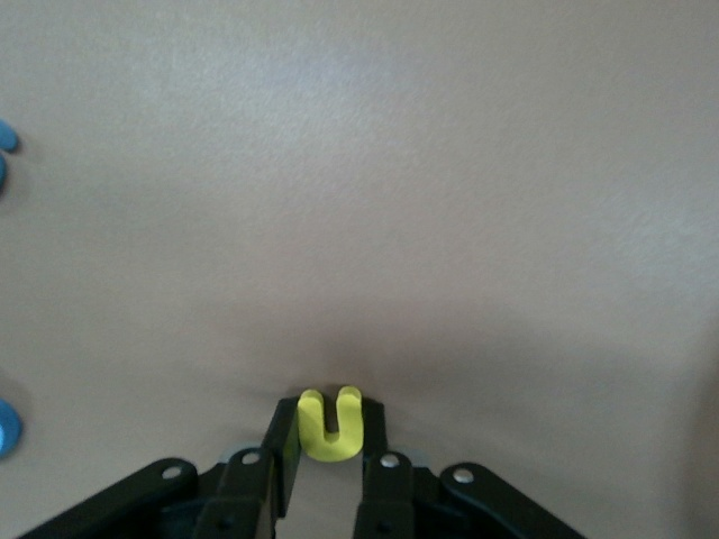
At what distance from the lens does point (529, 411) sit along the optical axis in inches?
6.27

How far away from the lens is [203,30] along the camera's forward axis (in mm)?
149

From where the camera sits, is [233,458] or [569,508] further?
[569,508]

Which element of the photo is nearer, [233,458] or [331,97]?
[233,458]

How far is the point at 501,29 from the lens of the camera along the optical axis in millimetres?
147

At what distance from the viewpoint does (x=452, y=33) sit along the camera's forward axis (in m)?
0.148

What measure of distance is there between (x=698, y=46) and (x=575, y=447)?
147 millimetres

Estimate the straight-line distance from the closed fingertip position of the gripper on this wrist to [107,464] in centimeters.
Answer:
8.7

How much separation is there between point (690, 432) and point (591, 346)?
50 mm

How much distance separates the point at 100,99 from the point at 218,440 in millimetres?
130

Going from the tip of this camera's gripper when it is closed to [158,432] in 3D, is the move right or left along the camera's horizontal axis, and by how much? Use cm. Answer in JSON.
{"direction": "left", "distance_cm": 6.6}

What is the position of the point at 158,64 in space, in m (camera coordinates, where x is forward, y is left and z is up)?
(0.150, 0.071, 0.072)

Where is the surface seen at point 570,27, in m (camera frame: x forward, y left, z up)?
(0.147, -0.071, 0.083)

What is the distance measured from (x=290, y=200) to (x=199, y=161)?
3.5cm

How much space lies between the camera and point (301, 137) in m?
0.152

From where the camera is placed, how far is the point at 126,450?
16.3cm

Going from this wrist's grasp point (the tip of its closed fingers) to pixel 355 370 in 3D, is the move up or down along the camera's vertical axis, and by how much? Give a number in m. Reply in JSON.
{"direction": "up", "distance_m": 0.024}

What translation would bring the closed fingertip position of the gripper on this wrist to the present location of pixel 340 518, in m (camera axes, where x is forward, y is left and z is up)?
(0.000, -0.003, -0.034)

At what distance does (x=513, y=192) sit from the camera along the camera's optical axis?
0.499 ft

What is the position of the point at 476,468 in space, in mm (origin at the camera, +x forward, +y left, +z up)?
(111, -29, -51)

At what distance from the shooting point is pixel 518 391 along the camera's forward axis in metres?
0.159

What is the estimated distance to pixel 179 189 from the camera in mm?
154

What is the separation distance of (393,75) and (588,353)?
0.396 ft

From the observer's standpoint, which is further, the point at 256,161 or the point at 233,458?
the point at 256,161

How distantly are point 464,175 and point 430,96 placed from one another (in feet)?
0.098
